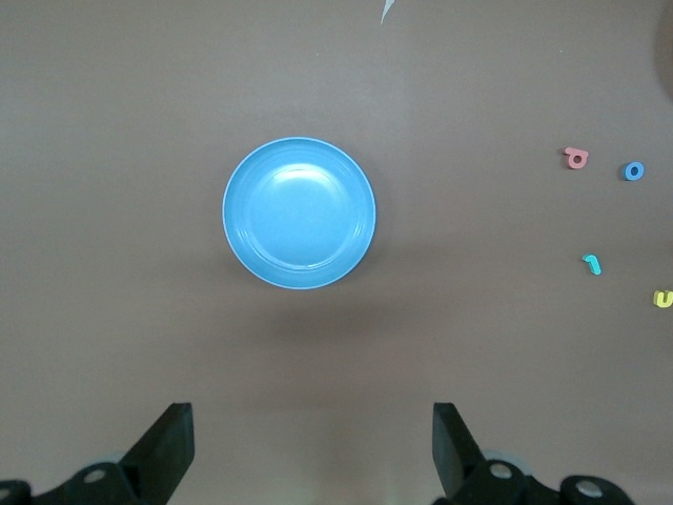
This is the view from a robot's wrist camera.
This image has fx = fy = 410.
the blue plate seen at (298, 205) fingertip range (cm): 40
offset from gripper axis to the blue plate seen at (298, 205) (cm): left 5 / up 10
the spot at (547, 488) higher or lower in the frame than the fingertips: lower
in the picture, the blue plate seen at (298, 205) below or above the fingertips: above
